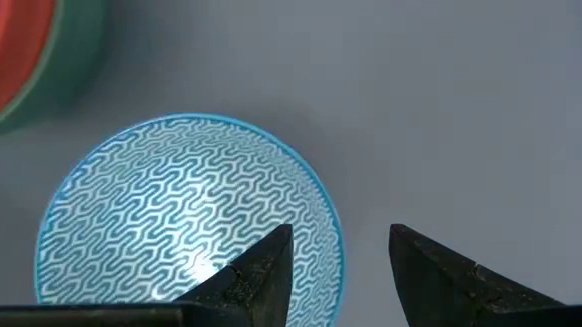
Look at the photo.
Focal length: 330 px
Query: Does shifting the gripper rightward move it away from the red bowl @ (19, 16)? Yes or no?
Result: yes
Query: Would the green bowl @ (70, 56) need to be nudged right or left to be horizontally centred in the image?
Result: right
Query: Does a forward move of 3.5 centimeters take the gripper's fingertips past the green bowl @ (70, 56)? Yes or no?
Result: no
